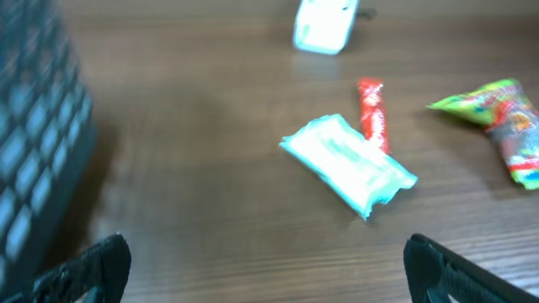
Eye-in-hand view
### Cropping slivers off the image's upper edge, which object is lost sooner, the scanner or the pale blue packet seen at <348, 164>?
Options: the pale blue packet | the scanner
the scanner

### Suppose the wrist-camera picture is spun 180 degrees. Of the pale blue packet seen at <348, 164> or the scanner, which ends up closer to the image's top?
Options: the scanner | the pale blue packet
the pale blue packet

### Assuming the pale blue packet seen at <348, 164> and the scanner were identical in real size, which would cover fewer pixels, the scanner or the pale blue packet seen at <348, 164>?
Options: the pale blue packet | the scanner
the scanner

